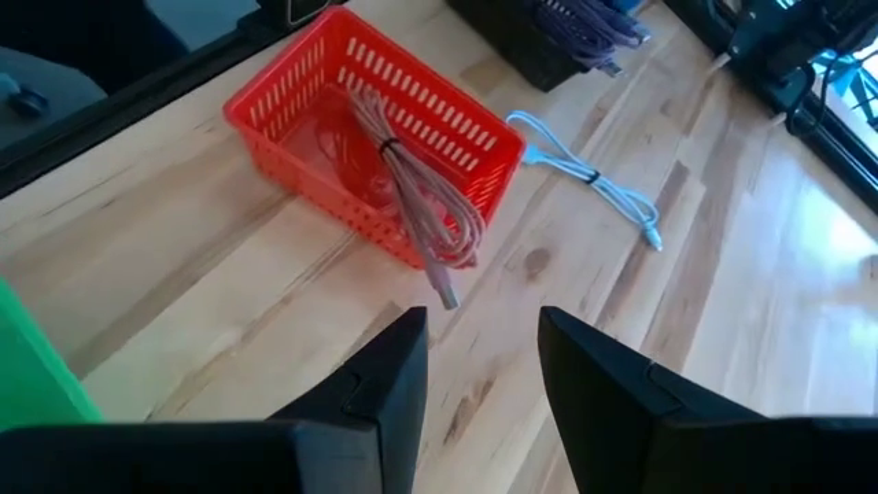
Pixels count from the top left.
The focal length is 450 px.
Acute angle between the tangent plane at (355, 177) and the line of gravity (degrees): 89
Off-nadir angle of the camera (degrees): 30
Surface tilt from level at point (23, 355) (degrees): 43
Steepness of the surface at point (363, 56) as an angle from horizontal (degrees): 80
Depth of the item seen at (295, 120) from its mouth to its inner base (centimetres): 6
